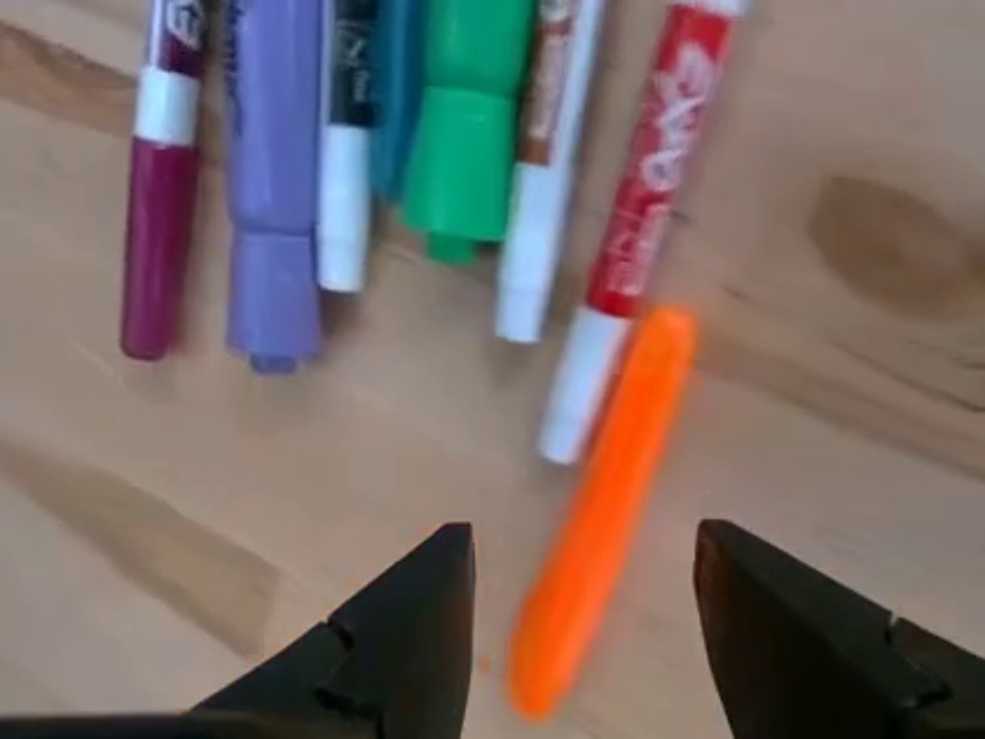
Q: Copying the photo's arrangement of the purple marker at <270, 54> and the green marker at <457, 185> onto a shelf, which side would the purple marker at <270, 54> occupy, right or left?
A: left
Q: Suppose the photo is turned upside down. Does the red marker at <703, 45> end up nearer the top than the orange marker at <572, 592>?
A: no
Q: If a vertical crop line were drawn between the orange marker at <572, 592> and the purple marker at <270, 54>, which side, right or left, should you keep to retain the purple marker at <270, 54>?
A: left
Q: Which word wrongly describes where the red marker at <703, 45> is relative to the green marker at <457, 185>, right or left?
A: left
